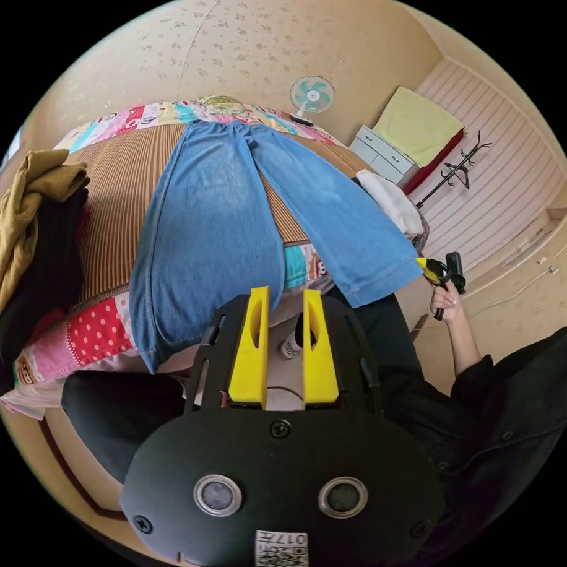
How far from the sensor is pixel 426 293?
1964 mm

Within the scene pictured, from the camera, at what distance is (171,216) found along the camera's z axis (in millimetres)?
304

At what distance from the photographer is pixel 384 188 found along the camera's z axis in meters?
0.674

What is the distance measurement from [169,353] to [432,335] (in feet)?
5.905

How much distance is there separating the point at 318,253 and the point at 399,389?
359 millimetres

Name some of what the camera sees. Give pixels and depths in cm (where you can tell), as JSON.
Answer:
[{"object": "fan", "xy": [311, 95]}, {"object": "bed", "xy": [118, 176]}, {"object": "jeans", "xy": [236, 213], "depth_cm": 36.4}, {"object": "white cloth", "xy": [391, 200], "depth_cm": 65.6}]

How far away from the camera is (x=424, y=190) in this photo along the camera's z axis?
1828 millimetres

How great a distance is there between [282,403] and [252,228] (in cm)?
89.7

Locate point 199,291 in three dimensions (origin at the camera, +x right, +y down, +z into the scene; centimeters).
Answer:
(-14.1, 1.2, 27.2)

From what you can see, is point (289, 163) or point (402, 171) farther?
point (402, 171)

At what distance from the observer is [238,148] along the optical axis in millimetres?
539

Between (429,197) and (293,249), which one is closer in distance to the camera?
(293,249)

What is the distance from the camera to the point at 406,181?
1.796m

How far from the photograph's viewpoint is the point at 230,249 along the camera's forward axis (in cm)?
31.6

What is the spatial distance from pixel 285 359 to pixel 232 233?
80.1cm

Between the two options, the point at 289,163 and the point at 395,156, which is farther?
the point at 395,156

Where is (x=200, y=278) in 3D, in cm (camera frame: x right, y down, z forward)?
(-14.0, -1.0, 27.6)

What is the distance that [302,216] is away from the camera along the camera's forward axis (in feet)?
1.446
